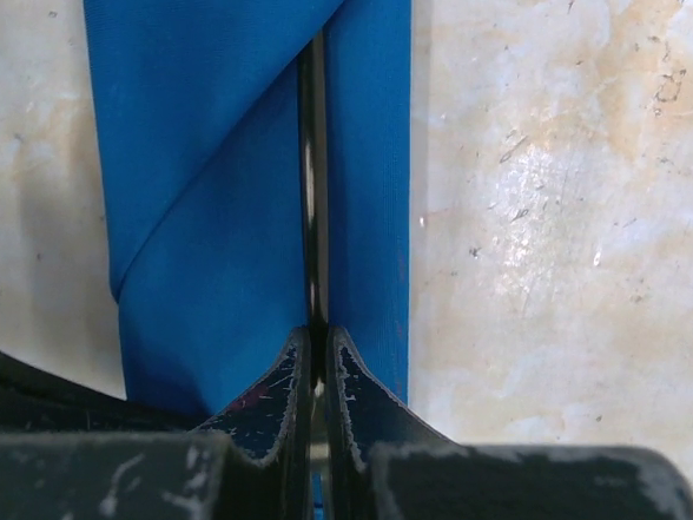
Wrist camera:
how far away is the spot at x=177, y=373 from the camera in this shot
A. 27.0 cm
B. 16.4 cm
B.
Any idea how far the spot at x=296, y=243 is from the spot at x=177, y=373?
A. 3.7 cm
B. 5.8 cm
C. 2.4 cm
B.
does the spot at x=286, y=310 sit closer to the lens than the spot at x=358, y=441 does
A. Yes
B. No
B.
